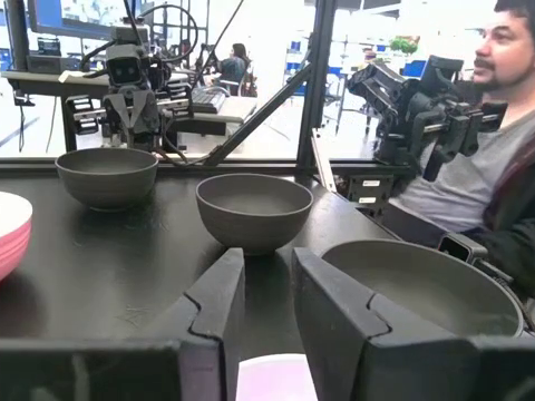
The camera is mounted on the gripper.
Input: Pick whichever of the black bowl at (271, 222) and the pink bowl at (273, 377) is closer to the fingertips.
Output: pink bowl
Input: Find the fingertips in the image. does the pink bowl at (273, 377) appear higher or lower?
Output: lower
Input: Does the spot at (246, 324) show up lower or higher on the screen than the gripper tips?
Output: lower
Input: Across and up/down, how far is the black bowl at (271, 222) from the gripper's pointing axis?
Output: right 2.7 cm; down 9.6 cm
